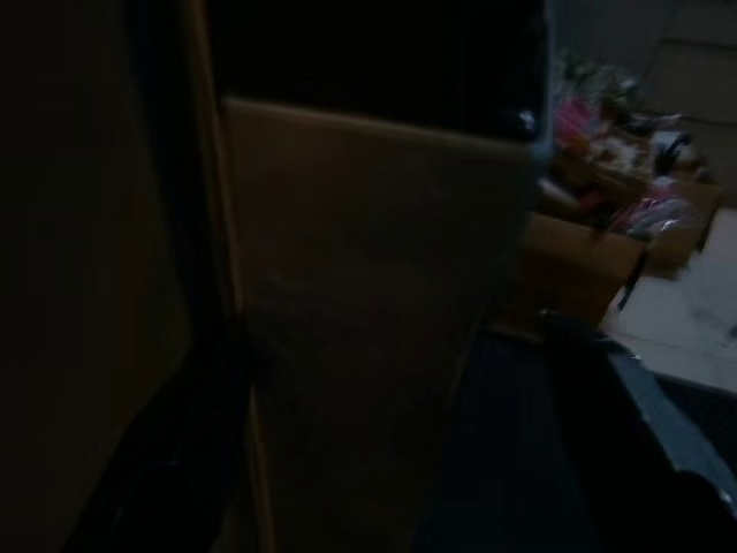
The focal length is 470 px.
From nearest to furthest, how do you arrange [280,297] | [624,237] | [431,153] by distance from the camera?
[431,153] → [280,297] → [624,237]

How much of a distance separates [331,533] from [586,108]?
1167 mm

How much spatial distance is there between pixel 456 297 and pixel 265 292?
0.036 metres

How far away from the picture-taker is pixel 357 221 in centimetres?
7.6

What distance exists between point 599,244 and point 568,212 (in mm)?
93

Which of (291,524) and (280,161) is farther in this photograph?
(291,524)

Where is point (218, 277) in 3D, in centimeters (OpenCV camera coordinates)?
(-2.9, 0.0, 9.0)

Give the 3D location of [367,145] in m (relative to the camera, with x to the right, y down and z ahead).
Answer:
(0.000, -0.018, 0.065)

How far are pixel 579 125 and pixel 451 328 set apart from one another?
3.440ft

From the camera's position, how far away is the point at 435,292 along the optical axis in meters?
0.081

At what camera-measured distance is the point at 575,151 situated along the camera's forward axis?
37.63 inches

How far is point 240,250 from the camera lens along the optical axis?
0.276 ft

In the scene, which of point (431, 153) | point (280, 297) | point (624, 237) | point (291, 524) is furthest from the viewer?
point (624, 237)

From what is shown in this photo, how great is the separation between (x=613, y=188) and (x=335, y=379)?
1023mm

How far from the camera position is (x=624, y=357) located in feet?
0.255

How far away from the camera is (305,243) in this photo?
8.1 cm

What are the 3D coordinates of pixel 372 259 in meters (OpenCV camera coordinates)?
(0.000, -0.003, 0.081)

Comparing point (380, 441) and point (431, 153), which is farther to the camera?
point (380, 441)

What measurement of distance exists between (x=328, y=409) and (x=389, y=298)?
33 mm

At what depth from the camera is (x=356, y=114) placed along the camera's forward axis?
0.209 feet

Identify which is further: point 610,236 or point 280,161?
point 610,236

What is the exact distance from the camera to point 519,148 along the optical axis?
0.221 ft

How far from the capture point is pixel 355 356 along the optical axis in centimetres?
9.8
